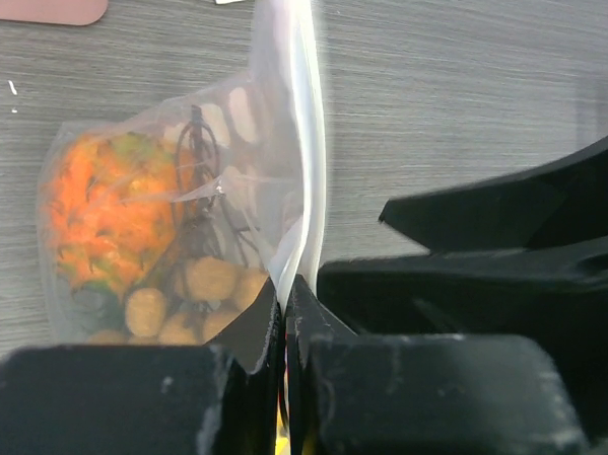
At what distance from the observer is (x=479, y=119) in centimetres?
45.6

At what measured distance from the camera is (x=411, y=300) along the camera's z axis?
4.40 inches

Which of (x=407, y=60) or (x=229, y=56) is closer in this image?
(x=229, y=56)

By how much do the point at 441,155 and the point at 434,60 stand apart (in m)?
0.107

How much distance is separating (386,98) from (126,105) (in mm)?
248

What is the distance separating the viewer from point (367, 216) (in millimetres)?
390

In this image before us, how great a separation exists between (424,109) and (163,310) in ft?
1.094

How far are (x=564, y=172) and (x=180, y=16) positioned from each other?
12.62 inches

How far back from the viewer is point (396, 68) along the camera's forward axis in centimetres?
41.9

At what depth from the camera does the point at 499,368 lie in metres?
0.033

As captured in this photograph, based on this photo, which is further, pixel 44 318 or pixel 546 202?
pixel 44 318

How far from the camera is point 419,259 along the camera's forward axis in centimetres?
11.3

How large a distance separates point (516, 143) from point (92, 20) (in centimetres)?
45.2

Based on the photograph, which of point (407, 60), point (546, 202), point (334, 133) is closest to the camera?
point (546, 202)

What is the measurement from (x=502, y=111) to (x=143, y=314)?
1.482 feet

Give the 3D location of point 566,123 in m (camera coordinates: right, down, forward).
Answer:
(0.335, -0.133, 0.512)

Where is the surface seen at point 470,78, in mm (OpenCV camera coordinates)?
(189, -170, 457)

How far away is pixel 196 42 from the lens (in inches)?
13.48

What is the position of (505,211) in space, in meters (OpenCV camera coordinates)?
(0.084, -0.007, 0.167)

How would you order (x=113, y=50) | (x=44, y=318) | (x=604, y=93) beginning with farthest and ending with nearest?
(x=604, y=93) > (x=113, y=50) > (x=44, y=318)

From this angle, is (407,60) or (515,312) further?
(407,60)

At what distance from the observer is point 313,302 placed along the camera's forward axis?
116mm

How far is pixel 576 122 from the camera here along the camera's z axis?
51.9 centimetres
